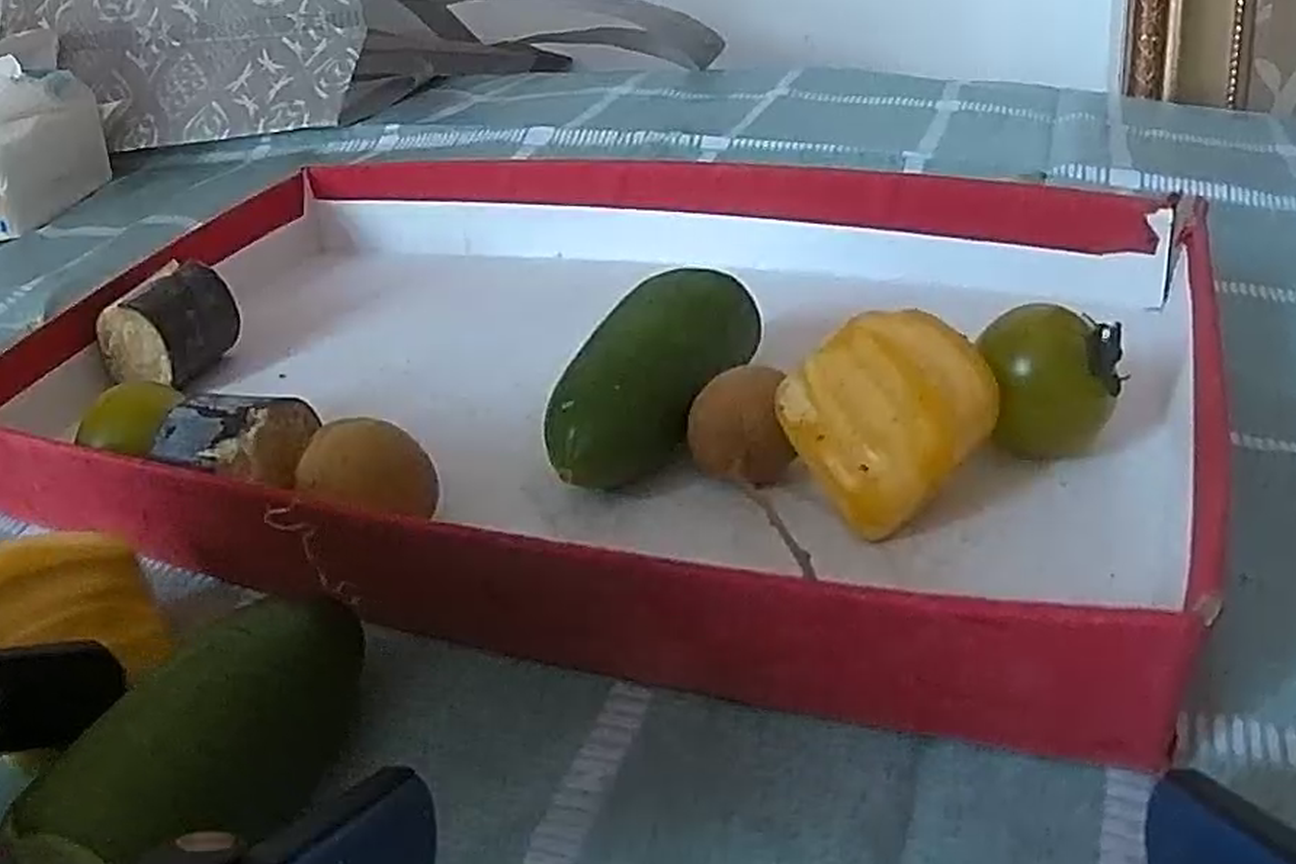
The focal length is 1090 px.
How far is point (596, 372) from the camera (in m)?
0.24
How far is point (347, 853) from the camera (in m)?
0.10
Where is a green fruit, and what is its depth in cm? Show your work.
Location: (1052, 363)
Opposite edges: (1049, 304), (1049, 458)
Size in pixels = 458 − 304 = 154 px
Physical size ≈ 3.4 cm
Depth = focal length × physical size / size in pixels = 1090 × 3.4 / 154 = 24.1 cm
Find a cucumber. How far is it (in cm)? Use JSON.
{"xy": [689, 324], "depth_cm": 25.0}
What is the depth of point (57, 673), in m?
0.16
